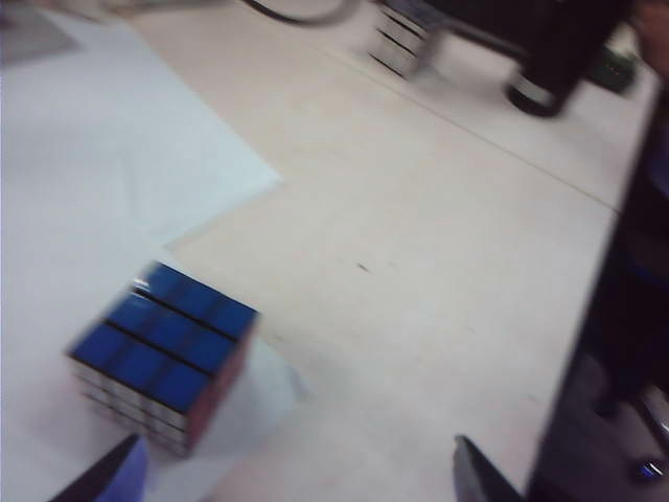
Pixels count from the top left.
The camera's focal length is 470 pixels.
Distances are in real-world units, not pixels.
**Question:** How far would I have to move to get from the point at (x=571, y=316) to the point at (x=442, y=477) in a straight line?
**Answer:** 16.6 cm

**Question:** How far would I have to move to get from the point at (x=451, y=292) to the point at (x=44, y=15) in a straight line?
**Answer:** 45.1 cm

**Question:** How far would I have to move to get from the point at (x=571, y=44) to the point at (x=239, y=293) in a straight line?
**Answer:** 41.1 cm

**Question:** What is the depth value of the point at (x=156, y=367)?
**Answer:** 19.9 cm

**Question:** What's the depth to the point at (x=239, y=293)?
**Answer:** 29.9 cm

**Question:** Which is closest to the camera between the point at (x=571, y=44) and the point at (x=571, y=316)?
**Answer:** The point at (x=571, y=316)

**Question:** What is the depth value of the point at (x=442, y=477)?
**Answer:** 25.4 cm

**Question:** Who's closer to the camera, the point at (x=451, y=292) or the point at (x=44, y=15)?
**Answer:** The point at (x=451, y=292)

